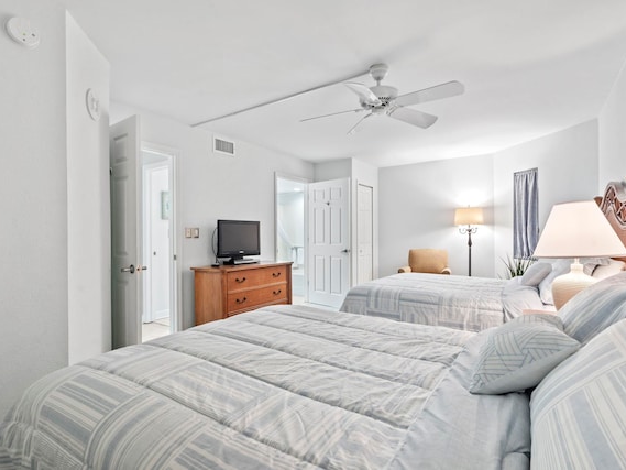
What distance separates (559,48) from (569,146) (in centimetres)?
221

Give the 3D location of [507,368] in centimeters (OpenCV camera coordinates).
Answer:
(54, 37, 95)

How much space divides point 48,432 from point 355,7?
2286mm

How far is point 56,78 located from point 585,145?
4.91 meters

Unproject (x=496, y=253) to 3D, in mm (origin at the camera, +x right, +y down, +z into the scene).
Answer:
(2824, 288, 5260)

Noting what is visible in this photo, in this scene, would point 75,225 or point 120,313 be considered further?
point 120,313

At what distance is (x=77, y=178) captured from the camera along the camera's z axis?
2.20 metres

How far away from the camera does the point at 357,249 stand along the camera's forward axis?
18.5ft

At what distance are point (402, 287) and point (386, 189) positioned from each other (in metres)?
3.36

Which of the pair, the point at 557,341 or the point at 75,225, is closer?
the point at 557,341

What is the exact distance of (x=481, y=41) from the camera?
7.29ft

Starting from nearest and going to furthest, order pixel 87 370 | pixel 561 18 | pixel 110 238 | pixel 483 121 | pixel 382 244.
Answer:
pixel 87 370
pixel 561 18
pixel 110 238
pixel 483 121
pixel 382 244

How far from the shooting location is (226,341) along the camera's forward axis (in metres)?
1.52

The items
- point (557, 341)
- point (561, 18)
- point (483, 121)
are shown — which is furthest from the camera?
point (483, 121)

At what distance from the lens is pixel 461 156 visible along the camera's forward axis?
5.50m

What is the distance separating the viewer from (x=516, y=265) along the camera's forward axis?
492 cm

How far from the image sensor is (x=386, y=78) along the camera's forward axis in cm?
275

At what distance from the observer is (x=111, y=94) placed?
3.02m

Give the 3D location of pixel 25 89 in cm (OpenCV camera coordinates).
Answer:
(-152, -77, 180)

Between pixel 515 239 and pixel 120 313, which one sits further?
pixel 515 239

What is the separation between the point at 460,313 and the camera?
2.81 m

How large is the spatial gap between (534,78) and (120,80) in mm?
3361

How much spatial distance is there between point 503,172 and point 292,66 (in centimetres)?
399
